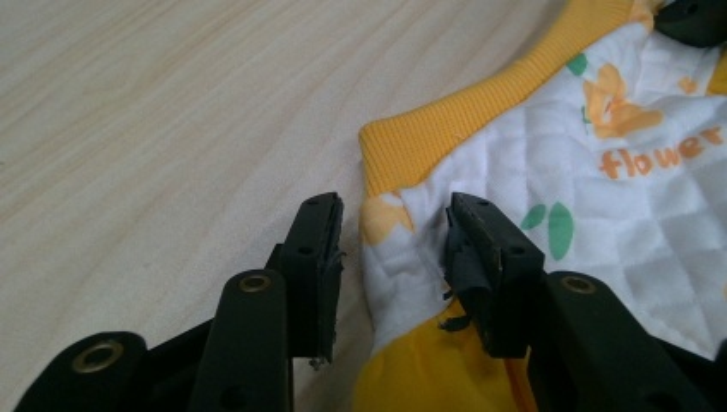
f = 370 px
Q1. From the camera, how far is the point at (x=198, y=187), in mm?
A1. Around 122 millimetres.

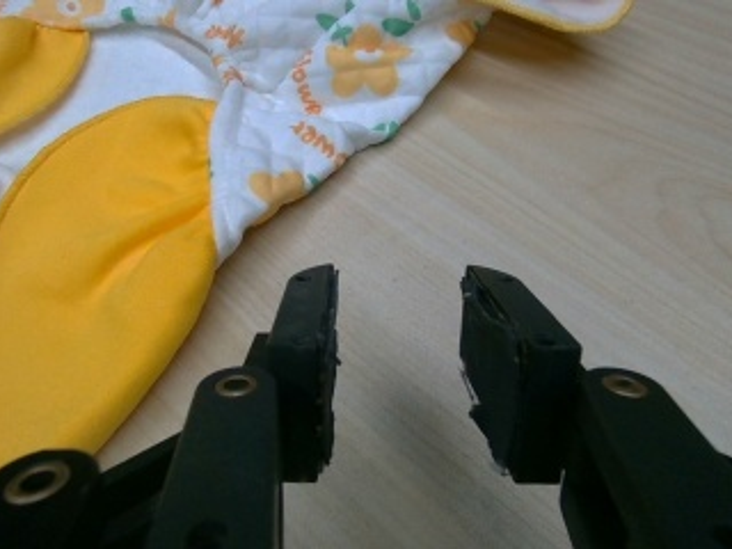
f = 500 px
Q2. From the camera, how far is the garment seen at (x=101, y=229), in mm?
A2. Around 153 millimetres.

